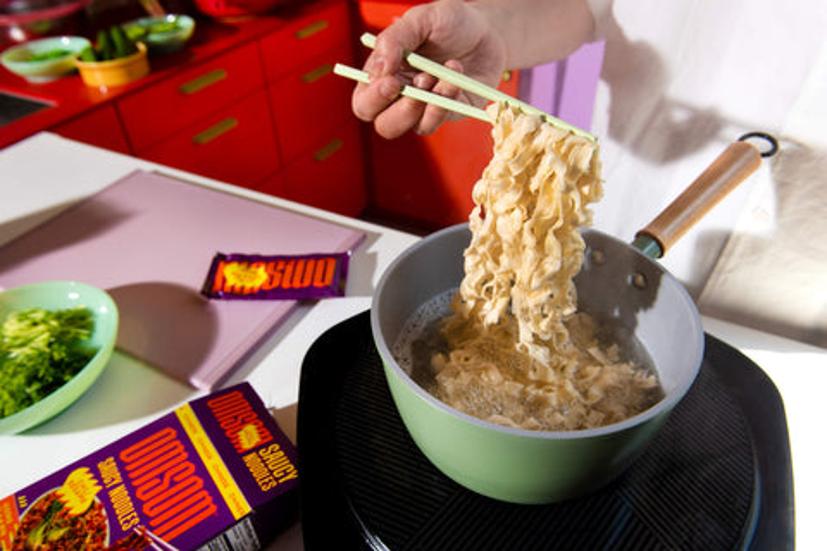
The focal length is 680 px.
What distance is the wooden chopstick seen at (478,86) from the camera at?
about 43 cm
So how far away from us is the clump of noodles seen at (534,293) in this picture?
about 45 cm
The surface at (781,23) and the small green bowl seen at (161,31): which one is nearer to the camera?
the surface at (781,23)
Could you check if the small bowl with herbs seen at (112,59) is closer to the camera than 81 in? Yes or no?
yes
